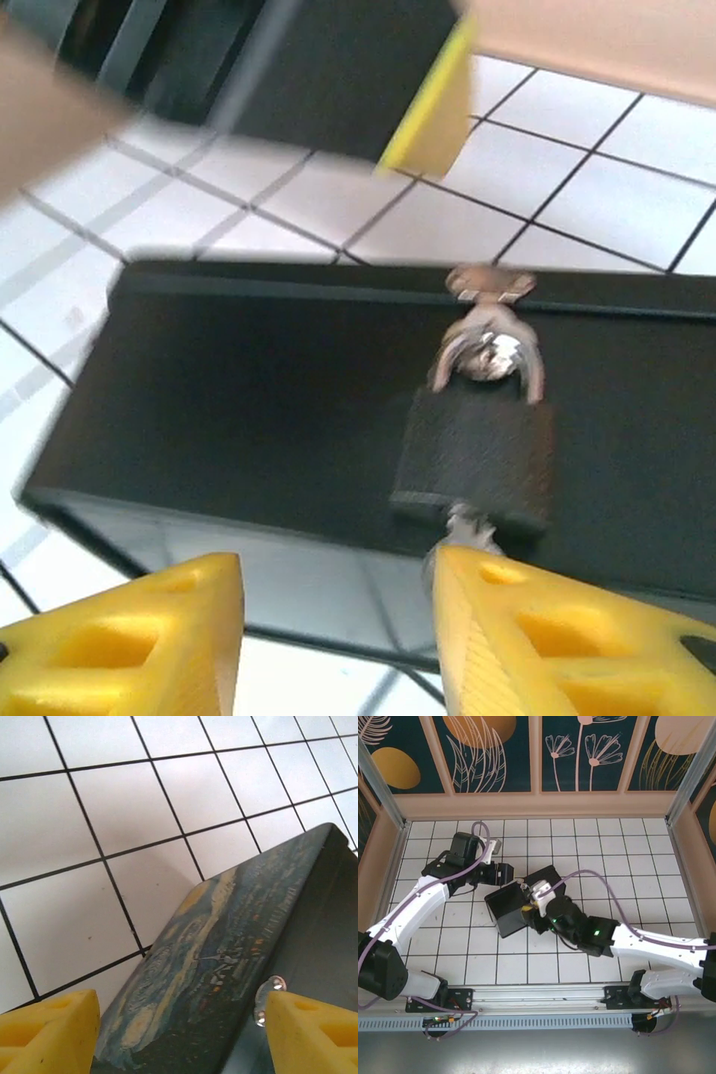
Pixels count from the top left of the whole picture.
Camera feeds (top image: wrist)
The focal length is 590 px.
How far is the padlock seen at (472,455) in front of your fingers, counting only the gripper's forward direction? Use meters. ~0.034m.
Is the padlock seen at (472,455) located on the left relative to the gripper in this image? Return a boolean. False
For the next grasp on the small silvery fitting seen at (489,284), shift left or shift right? Right.
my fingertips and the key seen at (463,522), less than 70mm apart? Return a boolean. True
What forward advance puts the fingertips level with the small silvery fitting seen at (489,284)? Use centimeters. ~8.7cm.
